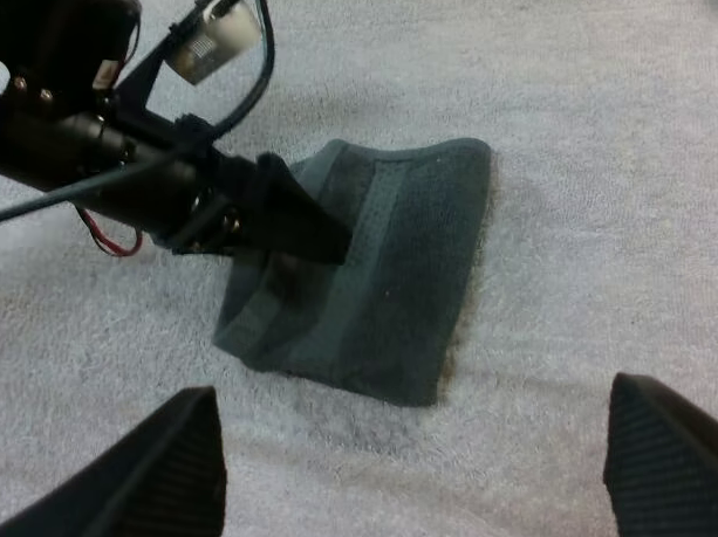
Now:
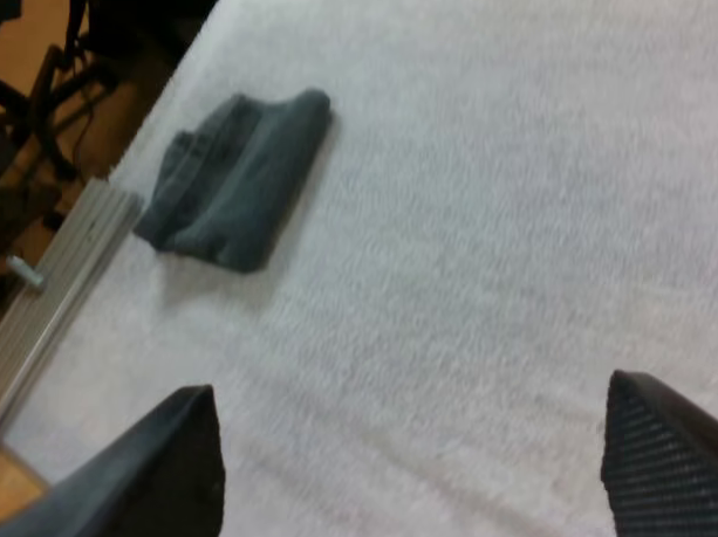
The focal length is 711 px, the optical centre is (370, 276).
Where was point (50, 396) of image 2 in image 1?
out of view
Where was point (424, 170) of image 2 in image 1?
hidden
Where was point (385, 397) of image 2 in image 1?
[124, 370]
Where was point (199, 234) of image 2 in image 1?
out of view
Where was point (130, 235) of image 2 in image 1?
out of view
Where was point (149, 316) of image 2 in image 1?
out of view
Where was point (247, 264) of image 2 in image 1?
out of view
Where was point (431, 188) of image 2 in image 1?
hidden
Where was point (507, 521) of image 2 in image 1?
[256, 451]
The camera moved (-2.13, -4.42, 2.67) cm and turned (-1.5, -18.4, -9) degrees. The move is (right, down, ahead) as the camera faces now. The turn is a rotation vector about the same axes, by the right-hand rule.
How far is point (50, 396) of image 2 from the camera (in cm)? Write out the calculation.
Same point in image 1: out of view, so can't triangulate
Depth ≈ 63.2 cm
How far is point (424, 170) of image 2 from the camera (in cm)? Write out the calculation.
Same point in image 1: hidden, so can't triangulate
Depth ≈ 52.9 cm
